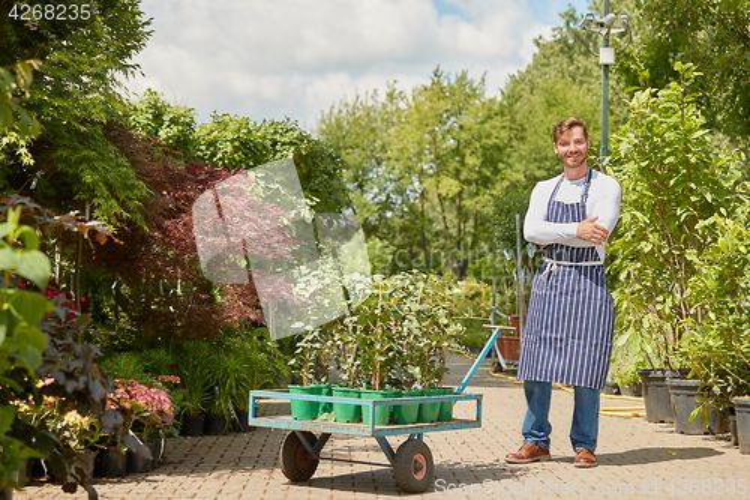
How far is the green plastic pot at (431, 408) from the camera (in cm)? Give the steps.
Opposite edges: (432, 388), (427, 422)
Actual size ≈ 21.1 cm
Apparent size = √((432 - 427)² + (422 - 388)²) = 34 px
Focal length ≈ 760 px
Depth = focal length × actual size / apparent size = 760 × 21.1 / 34 = 471.6 cm
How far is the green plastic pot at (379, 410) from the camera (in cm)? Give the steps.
Opposite edges: (360, 395), (396, 395)
Actual size ≈ 20.1 cm
Apparent size = 396 - 360 = 36 px
Depth = focal length × actual size / apparent size = 760 × 20.1 / 36 = 424.3 cm
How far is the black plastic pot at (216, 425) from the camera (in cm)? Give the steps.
Opposite edges: (204, 424), (226, 424)
Actual size ≈ 19.6 cm
Apparent size = 226 - 204 = 22 px
Depth = focal length × actual size / apparent size = 760 × 19.6 / 22 = 677.1 cm
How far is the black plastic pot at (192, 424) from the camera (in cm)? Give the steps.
Opposite edges: (181, 426), (204, 426)
Actual size ≈ 20.2 cm
Apparent size = 204 - 181 = 23 px
Depth = focal length × actual size / apparent size = 760 × 20.2 / 23 = 667.5 cm
